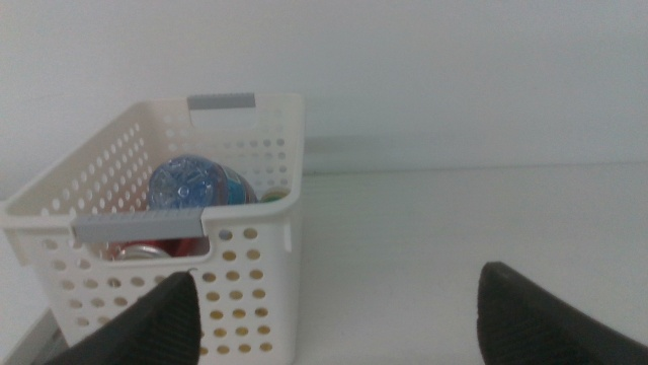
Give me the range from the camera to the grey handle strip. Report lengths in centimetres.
It's about 25.2 centimeters away.
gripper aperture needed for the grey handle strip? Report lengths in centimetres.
It measures about 1.5 centimeters.
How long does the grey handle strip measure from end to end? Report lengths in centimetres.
Estimated 7.1 centimeters.
